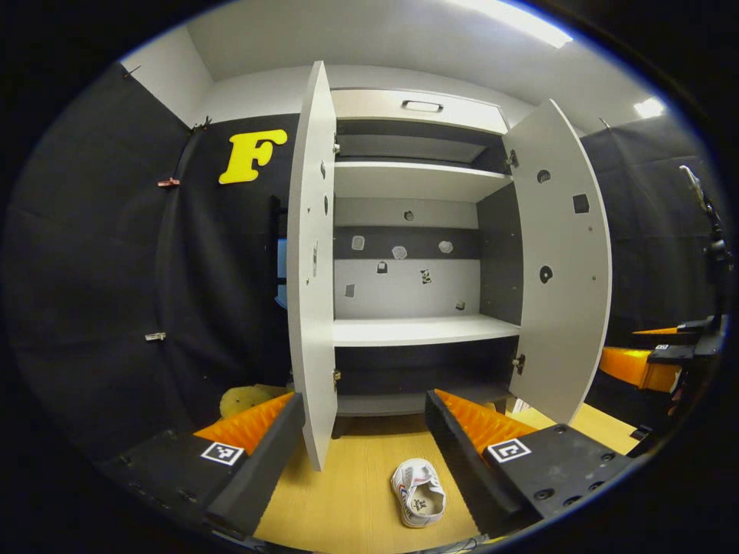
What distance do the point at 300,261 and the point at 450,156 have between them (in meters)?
0.730

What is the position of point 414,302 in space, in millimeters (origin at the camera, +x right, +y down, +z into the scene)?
(147, 95, 790)

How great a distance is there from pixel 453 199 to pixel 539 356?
0.612m

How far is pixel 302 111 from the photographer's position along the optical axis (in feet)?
0.836

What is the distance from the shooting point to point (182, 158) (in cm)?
75.7

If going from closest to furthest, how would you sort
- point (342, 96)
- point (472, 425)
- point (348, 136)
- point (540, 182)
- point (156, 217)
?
point (472, 425), point (540, 182), point (342, 96), point (348, 136), point (156, 217)

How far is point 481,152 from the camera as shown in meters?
0.654

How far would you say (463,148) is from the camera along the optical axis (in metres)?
0.640

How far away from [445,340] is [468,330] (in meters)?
0.088

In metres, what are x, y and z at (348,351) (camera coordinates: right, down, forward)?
(-0.067, 0.269, 0.750)

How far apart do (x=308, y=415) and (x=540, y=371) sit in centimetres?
48.3

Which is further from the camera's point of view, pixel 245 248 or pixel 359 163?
pixel 245 248

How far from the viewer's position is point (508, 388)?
515 millimetres

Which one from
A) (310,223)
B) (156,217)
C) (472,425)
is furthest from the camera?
(156,217)

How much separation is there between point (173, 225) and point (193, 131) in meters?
0.586

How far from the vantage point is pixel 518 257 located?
21.72 inches

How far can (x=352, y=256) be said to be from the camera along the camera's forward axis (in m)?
0.780

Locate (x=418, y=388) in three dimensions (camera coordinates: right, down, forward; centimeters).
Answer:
(13.4, 33.9, 59.2)

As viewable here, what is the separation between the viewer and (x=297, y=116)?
2.882 feet

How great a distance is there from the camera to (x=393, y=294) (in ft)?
2.583

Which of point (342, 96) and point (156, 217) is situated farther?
point (156, 217)

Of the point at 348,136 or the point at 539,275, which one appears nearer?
the point at 539,275

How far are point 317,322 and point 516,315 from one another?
506 millimetres
